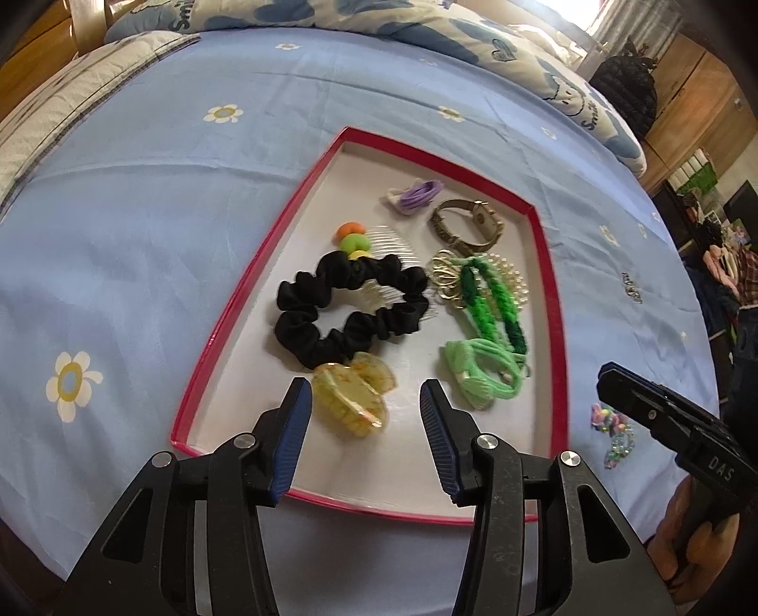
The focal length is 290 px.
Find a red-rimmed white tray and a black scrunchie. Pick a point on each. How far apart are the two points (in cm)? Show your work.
Red-rimmed white tray: at (385, 473), depth ≈ 13.8 cm
Black scrunchie: at (298, 298), depth ≈ 15.1 cm
Gap in the image plane ≈ 10.3 cm
Depth gap = 15.1 - 13.8 = 1.3 cm
Straight-line distance = √(gap in the image plane² + depth gap²) = √(10.3² + 1.3²) = 10.4 cm
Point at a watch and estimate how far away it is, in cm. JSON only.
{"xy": [488, 221], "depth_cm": 23.7}
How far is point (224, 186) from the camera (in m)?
0.200
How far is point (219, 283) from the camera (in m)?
0.165
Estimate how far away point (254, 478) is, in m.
0.066
